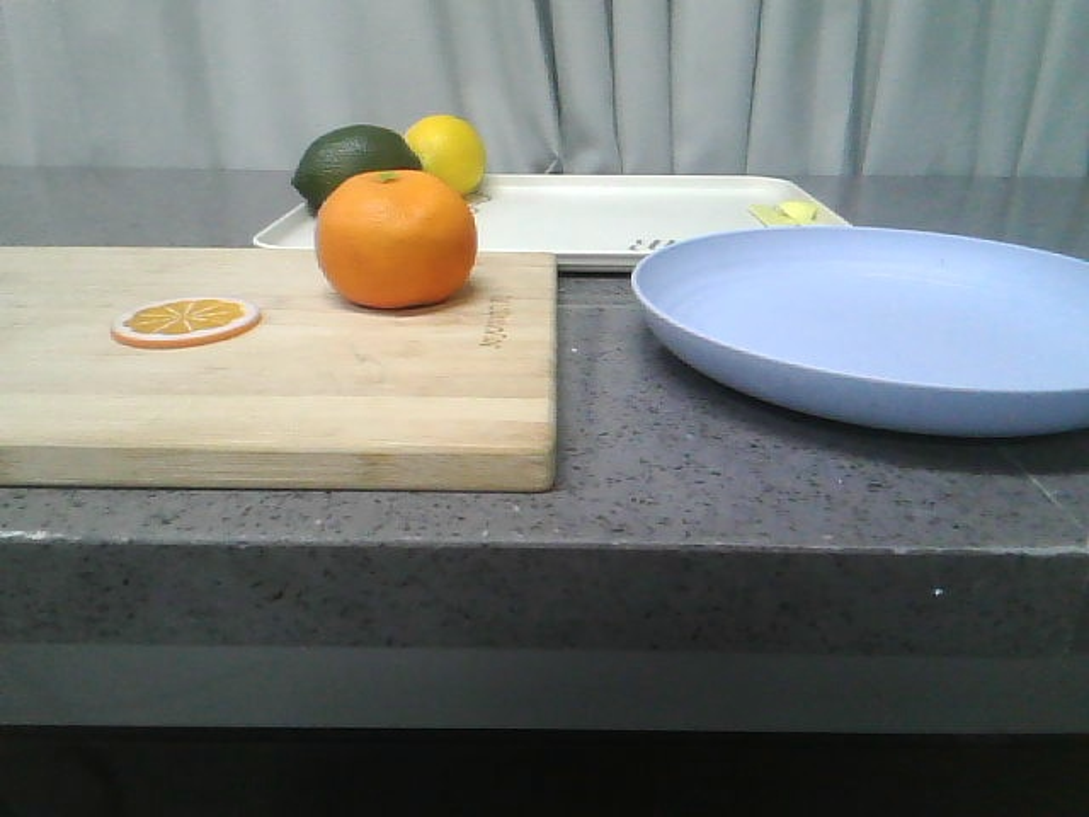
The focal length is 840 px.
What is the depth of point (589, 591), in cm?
24.8
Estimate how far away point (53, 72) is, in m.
0.80
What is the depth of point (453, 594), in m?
0.25
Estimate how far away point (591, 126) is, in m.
0.80
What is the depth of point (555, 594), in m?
0.25
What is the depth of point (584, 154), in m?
0.82
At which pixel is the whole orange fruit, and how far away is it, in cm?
(387, 240), 35.5 cm
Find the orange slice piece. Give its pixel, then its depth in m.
(201, 320), 0.363 m
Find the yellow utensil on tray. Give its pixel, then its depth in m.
(788, 213), 0.606 m
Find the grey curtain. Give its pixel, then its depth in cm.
(87, 85), 80.2 cm
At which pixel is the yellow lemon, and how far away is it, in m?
(448, 148), 0.641 m
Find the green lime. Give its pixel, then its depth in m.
(337, 155), 0.586 m
